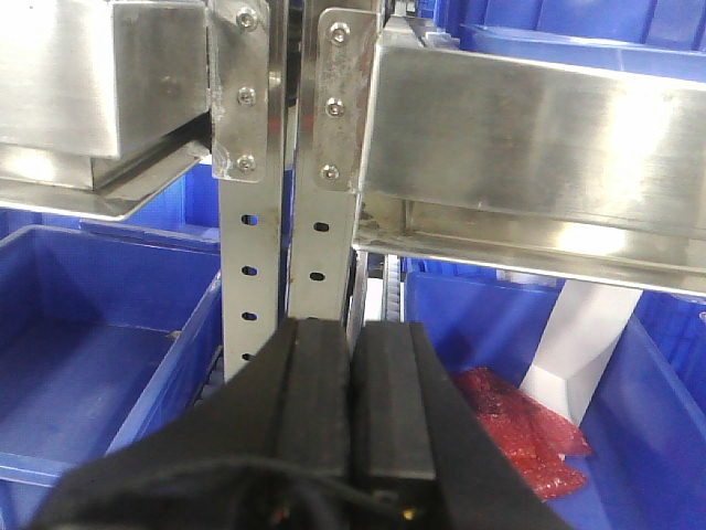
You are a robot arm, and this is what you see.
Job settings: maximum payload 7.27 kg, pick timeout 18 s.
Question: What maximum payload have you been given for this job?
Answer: The maximum payload is 7.27 kg.

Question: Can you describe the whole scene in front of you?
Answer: Dark gripper fingers point toward a metal frame with two perforated uprights and shiny metal trays or chutes on either side. Below are blue bins: the one on the left looks mostly empty, while the one on the right holds a crinkled red item and a white object.

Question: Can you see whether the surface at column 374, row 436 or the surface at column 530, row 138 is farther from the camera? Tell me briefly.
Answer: The surface at column 530, row 138 lies farther out.

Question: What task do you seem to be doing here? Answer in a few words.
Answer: Picking items from bins

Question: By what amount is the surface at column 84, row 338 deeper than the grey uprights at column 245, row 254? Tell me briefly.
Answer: I'd say 44.3 centimeters.

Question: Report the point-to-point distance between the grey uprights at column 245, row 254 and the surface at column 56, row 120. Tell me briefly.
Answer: That's roughly 20.6 centimeters.

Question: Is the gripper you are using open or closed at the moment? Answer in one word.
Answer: Closed

